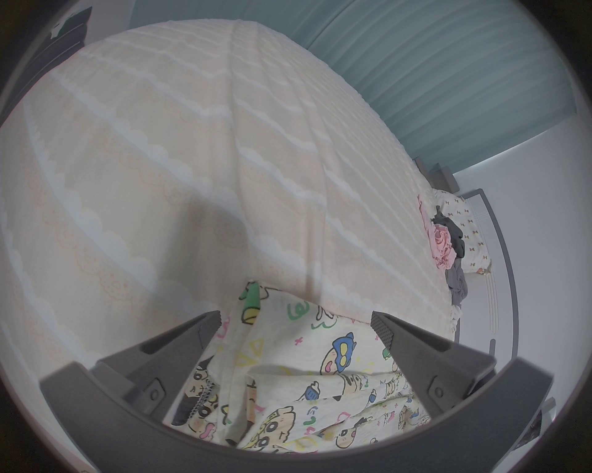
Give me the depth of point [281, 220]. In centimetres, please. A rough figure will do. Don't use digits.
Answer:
Fifteen centimetres.
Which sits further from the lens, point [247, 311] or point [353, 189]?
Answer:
Point [353, 189].
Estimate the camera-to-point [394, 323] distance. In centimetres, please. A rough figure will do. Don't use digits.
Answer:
Seven centimetres.
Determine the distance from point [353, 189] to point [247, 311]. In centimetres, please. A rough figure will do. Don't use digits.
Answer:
Twenty-four centimetres.
